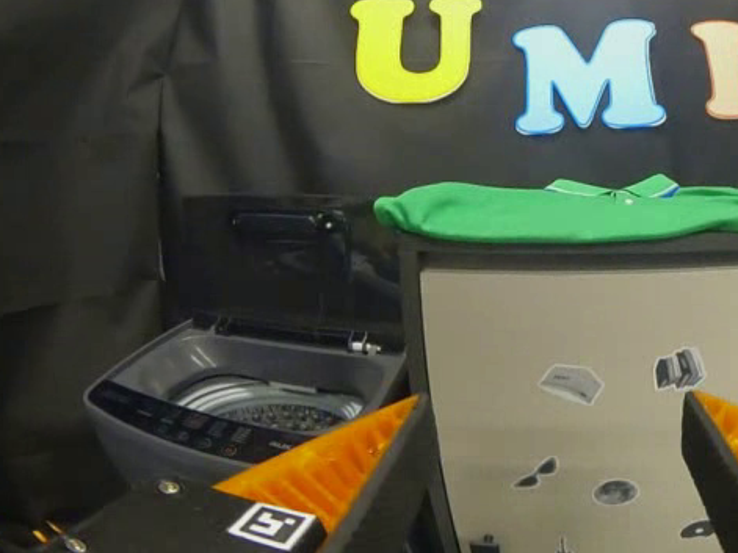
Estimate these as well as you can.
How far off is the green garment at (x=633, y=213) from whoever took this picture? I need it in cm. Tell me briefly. Looks like 34.9 centimeters.
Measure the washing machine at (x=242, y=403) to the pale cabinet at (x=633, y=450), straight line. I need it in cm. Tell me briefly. Approximately 57.9 centimeters.
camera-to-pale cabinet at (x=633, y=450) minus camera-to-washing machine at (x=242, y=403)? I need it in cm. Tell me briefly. I'd say -38.2 centimeters.
